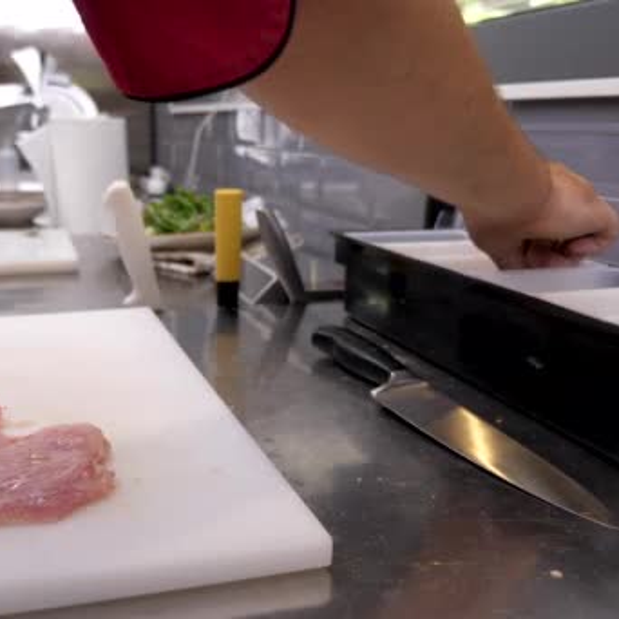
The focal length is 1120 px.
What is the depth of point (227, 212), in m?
1.123
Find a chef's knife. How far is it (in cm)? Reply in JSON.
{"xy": [455, 424], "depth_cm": 83.9}
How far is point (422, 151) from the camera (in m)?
0.760
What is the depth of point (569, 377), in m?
0.816
